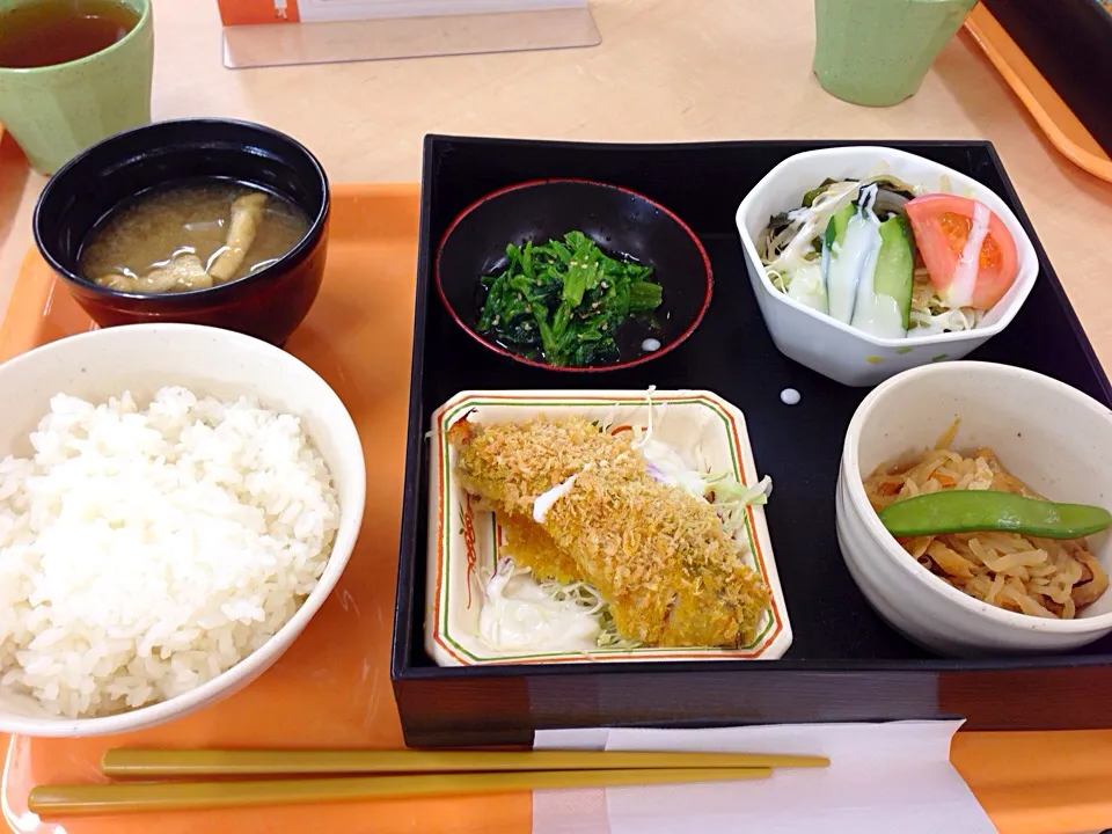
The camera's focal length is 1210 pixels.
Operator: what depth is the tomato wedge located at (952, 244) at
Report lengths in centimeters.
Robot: 47.3
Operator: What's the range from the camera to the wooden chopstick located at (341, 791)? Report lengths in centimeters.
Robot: 36.4
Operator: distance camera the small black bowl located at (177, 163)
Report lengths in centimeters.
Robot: 47.4
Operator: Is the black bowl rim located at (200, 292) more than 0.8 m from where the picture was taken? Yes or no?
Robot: no
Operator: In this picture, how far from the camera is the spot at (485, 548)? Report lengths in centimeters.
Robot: 42.0
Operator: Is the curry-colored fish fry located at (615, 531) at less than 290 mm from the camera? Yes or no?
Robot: no
